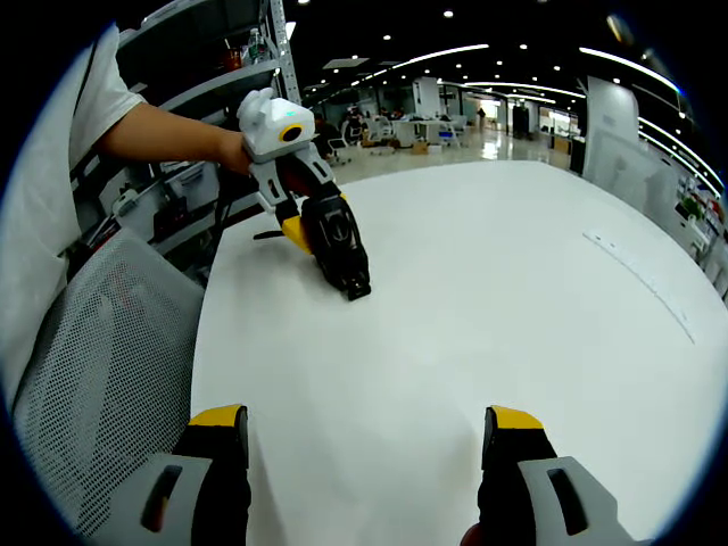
Say which is nearer to the lens: the point at <271, 472> or the point at <229, 258>. point at <271, 472>
Need depth of the point at <381, 482> from the camera. (in millimeters) 106
Which is the more faraway one, the point at <400, 232> or the point at <430, 314>? point at <400, 232>
Work out how far the point at <339, 290> is from the camera's viewpoint. (in millimeters) 255
distance from camera to the point at <481, 435>? (in millimeters) 117
What's the length of the vector from the point at <381, 482> to the point at <481, 435>? (in millimeters) 67
